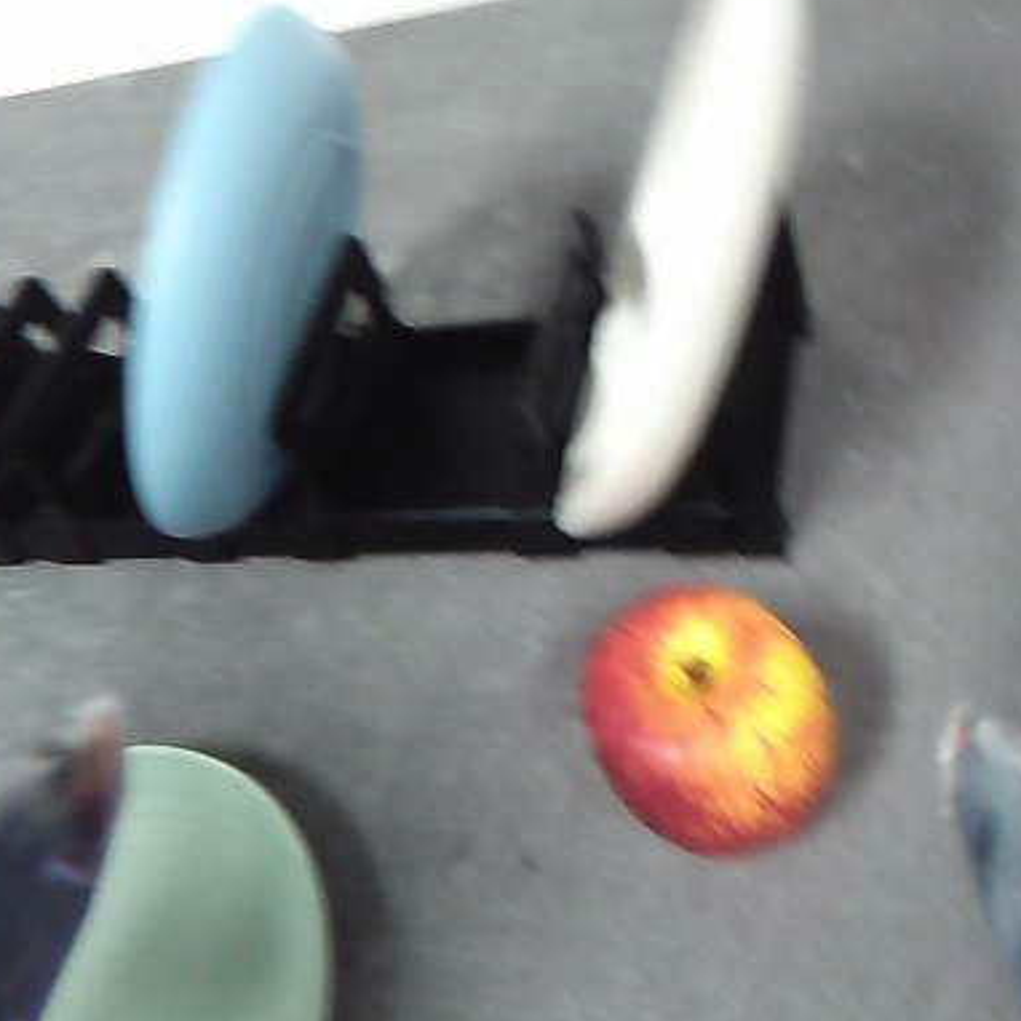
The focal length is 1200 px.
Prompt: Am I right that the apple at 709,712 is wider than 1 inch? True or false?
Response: true

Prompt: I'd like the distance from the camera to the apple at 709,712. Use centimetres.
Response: 32.5 centimetres

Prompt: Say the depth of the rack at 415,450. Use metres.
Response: 0.509 metres

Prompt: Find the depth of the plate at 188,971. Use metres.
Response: 0.400 metres

